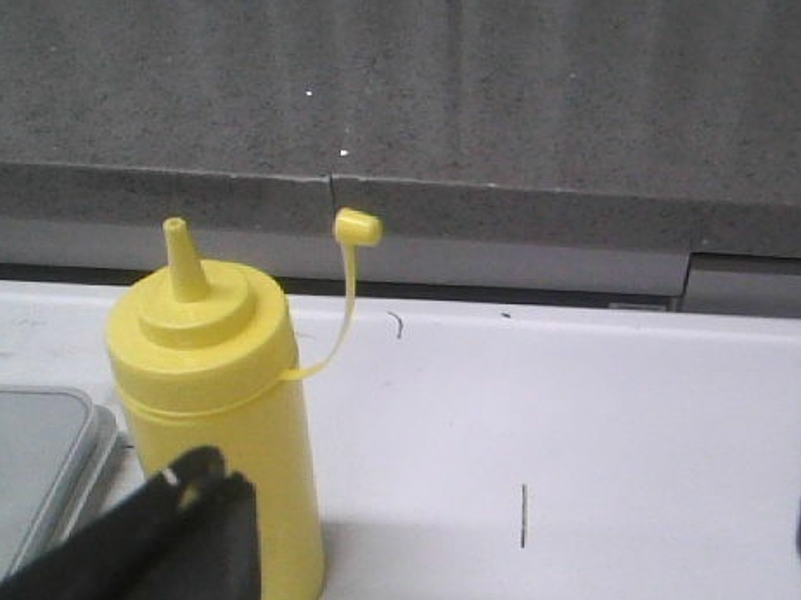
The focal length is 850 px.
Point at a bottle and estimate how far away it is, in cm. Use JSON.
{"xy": [201, 336], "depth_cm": 27.8}
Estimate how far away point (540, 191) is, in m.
0.501
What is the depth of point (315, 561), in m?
0.374
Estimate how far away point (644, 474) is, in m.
0.453
